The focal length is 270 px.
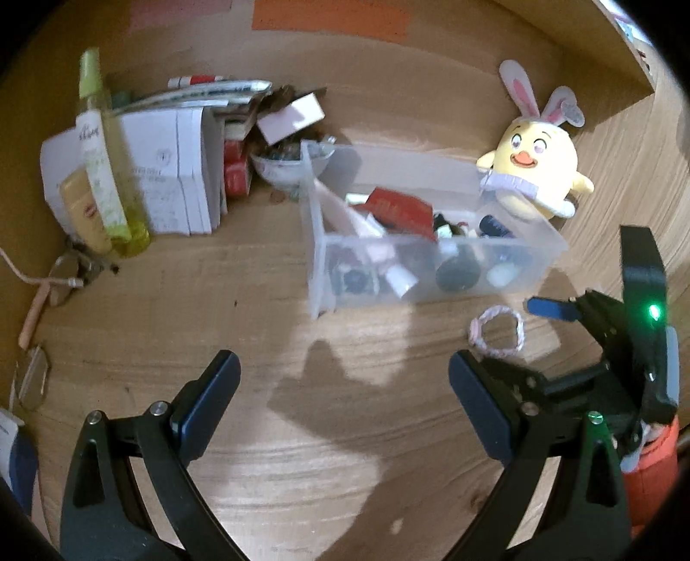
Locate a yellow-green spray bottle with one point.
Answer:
(104, 157)

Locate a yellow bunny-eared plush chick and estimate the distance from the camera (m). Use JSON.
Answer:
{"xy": [535, 172], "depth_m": 0.294}

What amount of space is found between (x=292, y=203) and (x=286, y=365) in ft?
0.658

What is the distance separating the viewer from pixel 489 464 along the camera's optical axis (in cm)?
13.0

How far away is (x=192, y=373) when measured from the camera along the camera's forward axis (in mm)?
154

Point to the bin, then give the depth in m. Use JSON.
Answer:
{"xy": [321, 241], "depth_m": 0.143}

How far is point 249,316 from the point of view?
193 mm

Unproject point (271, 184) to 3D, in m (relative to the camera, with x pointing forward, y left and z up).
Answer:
(0.327, 0.098, 0.126)

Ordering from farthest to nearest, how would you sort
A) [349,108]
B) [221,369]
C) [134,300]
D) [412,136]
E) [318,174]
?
[412,136]
[349,108]
[318,174]
[134,300]
[221,369]

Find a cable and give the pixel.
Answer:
(54, 281)

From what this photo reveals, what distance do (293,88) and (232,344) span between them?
284 mm

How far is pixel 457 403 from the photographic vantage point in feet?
0.537

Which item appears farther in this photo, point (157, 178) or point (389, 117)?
point (389, 117)

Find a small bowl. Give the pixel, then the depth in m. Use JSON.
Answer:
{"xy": [280, 166], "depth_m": 0.268}

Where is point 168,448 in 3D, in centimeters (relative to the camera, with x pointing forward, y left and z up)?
(4.7, 4.6, -4.4)

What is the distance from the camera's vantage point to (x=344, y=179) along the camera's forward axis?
0.941ft

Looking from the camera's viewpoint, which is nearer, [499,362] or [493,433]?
[493,433]

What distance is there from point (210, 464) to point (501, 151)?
52.7 centimetres

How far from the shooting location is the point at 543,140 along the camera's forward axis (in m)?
0.273

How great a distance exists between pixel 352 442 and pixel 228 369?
0.311 feet

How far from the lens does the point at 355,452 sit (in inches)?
5.38

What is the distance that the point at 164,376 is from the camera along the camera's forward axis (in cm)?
14.7
